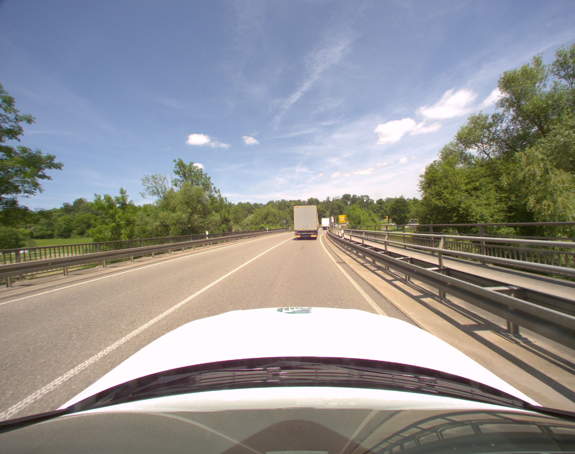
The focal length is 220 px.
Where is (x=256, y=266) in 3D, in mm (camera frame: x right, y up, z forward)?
(-1388, -1578, 8458)

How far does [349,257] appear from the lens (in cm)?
997

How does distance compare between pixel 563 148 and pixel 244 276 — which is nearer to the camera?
pixel 244 276

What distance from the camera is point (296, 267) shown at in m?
8.23

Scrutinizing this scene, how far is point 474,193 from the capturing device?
14592mm

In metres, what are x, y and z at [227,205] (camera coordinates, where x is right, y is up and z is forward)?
(-21.92, 6.86, 73.76)

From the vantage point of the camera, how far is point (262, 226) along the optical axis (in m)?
50.4

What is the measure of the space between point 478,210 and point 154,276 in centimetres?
1510

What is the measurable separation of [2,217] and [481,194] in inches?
1240

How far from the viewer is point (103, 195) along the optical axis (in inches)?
794

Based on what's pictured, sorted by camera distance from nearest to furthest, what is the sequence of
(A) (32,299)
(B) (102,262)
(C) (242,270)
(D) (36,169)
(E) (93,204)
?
(A) (32,299) → (C) (242,270) → (B) (102,262) → (D) (36,169) → (E) (93,204)

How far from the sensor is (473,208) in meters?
11.4

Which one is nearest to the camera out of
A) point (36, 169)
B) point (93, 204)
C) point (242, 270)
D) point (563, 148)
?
point (242, 270)

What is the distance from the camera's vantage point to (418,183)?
17.5 meters

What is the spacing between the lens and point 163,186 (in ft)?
74.0

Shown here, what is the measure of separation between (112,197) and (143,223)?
7909mm

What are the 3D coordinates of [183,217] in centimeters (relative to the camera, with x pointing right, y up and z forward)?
(-1197, 87, 2383)

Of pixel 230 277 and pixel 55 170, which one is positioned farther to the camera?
pixel 55 170

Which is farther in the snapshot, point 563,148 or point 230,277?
point 563,148

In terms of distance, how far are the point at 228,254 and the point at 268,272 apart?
601cm

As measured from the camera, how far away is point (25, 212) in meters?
12.2

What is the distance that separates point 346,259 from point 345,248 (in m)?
3.94

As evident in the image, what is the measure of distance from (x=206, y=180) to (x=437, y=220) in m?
25.4
